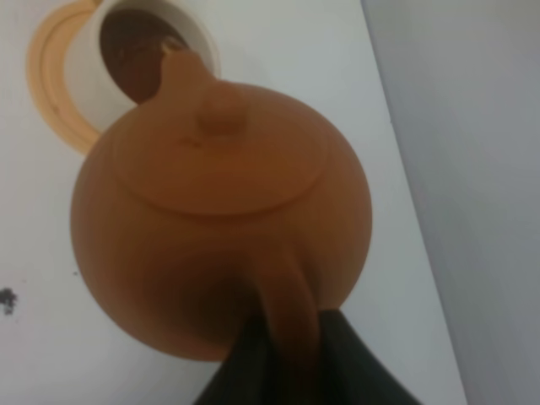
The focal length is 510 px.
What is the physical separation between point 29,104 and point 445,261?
12.23 inches

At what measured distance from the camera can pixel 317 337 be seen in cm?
10.0

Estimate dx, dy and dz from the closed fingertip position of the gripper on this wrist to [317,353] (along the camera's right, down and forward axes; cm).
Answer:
(0.6, -0.1, -2.2)

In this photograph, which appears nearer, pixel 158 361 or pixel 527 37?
pixel 158 361

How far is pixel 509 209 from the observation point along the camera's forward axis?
1.151ft

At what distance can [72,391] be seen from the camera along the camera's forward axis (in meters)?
0.205

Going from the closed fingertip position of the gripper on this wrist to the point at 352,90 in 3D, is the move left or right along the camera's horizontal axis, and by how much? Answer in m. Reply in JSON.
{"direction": "right", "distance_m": 0.051}

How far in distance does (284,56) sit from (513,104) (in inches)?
5.92

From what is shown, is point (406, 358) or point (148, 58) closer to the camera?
point (148, 58)

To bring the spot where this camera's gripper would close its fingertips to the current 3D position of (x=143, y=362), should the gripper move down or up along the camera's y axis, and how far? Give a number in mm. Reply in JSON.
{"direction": "down", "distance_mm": 40}

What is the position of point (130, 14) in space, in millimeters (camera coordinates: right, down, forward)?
(-56, -75, 206)

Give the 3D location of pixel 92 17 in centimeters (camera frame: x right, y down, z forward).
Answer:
(-6.7, -6.9, 19.2)

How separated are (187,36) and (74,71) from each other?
0.163ft

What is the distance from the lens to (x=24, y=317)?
19.8 cm

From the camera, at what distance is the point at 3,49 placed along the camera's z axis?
0.207m

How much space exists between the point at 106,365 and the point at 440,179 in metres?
0.269

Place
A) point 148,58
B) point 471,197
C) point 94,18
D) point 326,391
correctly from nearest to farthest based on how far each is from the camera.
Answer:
point 326,391, point 94,18, point 148,58, point 471,197

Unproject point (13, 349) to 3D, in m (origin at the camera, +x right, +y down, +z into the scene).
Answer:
(-0.097, 0.055, 0.194)

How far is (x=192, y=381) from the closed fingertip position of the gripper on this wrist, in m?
0.137

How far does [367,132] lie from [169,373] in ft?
0.670

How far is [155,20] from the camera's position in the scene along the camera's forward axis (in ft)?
0.708

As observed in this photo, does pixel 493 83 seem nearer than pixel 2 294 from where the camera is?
No

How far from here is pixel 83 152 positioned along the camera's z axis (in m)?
0.219

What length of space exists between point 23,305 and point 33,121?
7.3 cm

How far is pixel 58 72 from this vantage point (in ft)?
0.697

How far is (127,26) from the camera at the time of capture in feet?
0.684

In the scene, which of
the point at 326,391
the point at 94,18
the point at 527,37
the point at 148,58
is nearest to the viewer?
the point at 326,391
